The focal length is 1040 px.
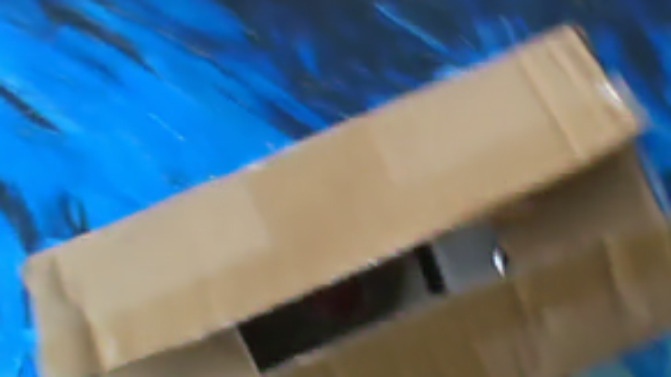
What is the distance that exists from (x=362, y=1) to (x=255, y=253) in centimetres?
20.0

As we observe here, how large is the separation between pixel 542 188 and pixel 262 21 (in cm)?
20.7

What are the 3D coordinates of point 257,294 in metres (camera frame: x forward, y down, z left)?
(0.334, 0.034, 0.024)

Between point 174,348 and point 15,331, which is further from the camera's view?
point 15,331

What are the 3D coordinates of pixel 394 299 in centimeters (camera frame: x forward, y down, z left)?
(40.6, 4.3, -2.3)

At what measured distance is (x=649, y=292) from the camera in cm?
33.4

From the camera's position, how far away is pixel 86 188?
50.8 cm

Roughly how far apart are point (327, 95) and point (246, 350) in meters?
0.189

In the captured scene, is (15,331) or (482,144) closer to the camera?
(482,144)

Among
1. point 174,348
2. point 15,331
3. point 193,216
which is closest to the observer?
point 174,348

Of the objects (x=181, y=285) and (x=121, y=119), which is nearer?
(x=181, y=285)

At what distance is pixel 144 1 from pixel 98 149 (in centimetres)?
7.3

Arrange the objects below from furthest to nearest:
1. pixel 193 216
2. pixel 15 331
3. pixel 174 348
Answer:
pixel 15 331, pixel 193 216, pixel 174 348

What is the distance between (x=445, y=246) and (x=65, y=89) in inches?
8.24

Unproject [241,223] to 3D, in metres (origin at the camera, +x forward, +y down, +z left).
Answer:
(0.350, 0.011, 0.031)

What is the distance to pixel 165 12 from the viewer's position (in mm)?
511

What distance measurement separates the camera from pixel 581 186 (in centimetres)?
34.8

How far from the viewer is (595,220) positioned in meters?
0.347

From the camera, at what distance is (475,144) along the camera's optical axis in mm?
343

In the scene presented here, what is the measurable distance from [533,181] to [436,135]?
0.127 ft

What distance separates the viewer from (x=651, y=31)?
1.613 ft

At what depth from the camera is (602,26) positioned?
1.620ft

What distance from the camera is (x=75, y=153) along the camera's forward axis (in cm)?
51.0
